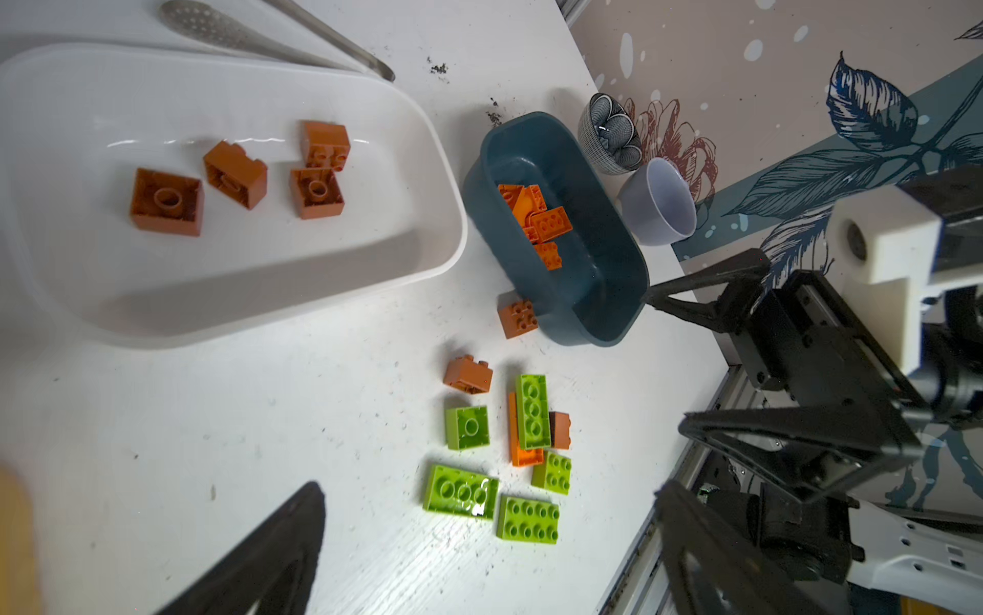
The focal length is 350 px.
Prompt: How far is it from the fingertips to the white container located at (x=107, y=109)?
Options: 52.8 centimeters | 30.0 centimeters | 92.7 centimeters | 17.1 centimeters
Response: 30.0 centimeters

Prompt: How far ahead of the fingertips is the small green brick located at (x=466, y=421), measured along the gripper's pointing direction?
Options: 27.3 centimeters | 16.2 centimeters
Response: 16.2 centimeters

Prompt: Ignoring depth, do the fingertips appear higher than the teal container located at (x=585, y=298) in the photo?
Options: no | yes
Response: no

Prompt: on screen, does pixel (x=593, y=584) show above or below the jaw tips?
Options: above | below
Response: below

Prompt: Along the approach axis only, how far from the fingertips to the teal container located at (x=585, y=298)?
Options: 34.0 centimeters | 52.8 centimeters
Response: 34.0 centimeters

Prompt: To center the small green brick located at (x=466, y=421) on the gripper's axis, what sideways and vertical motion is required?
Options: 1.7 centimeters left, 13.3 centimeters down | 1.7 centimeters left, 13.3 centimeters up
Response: 1.7 centimeters left, 13.3 centimeters down

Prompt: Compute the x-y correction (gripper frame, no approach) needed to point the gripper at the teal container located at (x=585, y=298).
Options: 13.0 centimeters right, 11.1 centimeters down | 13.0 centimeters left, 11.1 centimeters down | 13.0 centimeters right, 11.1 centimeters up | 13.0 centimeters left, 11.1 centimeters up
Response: 13.0 centimeters right, 11.1 centimeters down

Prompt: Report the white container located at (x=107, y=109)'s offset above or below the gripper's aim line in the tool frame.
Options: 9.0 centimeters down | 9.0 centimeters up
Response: 9.0 centimeters up

